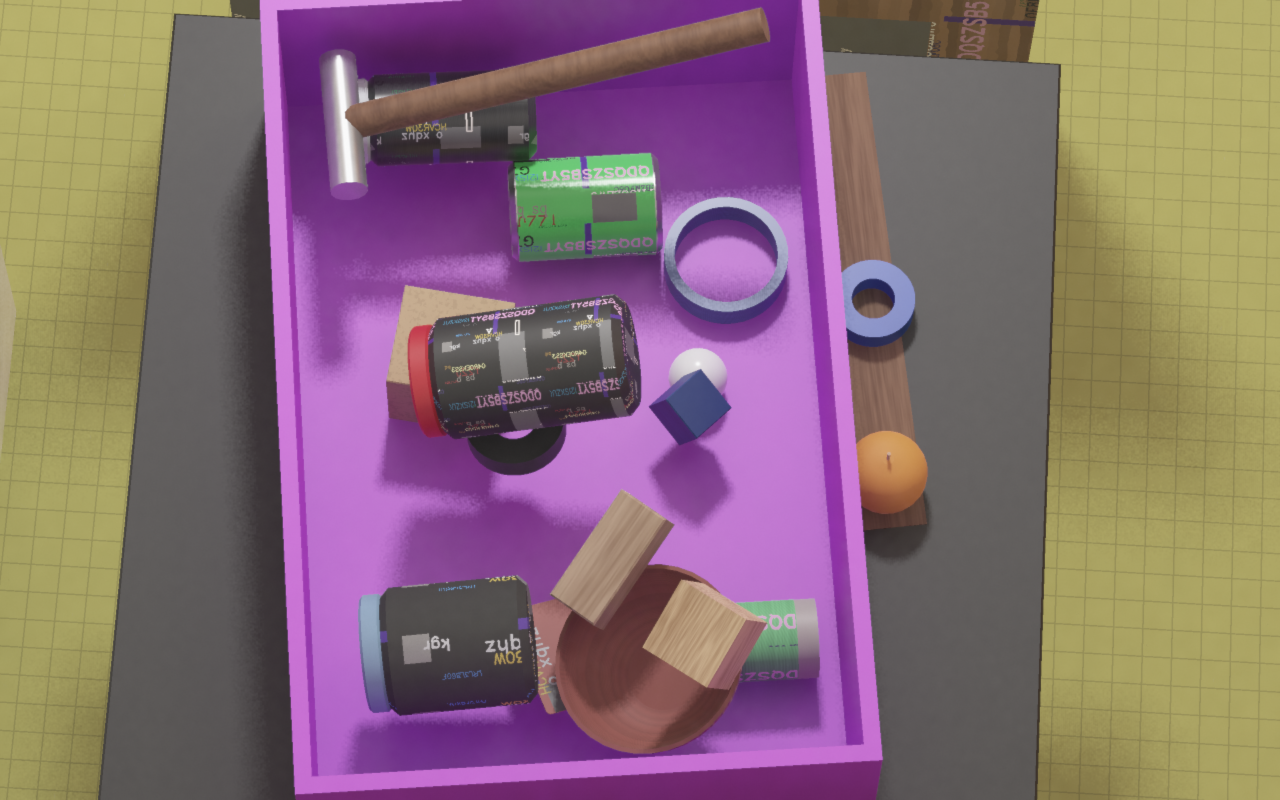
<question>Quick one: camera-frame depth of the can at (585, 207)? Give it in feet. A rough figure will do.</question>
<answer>13 ft.</answer>
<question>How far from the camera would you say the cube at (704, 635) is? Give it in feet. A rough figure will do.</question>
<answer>13 ft.</answer>
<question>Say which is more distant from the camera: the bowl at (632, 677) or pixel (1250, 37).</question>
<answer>Pixel (1250, 37).</answer>
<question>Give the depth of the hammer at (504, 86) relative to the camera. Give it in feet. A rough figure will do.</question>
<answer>13 ft.</answer>
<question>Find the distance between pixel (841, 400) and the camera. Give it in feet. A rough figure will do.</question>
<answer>13 ft.</answer>
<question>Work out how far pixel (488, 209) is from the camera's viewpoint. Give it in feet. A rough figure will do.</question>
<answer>14 ft.</answer>
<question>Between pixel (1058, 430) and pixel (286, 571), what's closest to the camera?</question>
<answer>Pixel (286, 571).</answer>
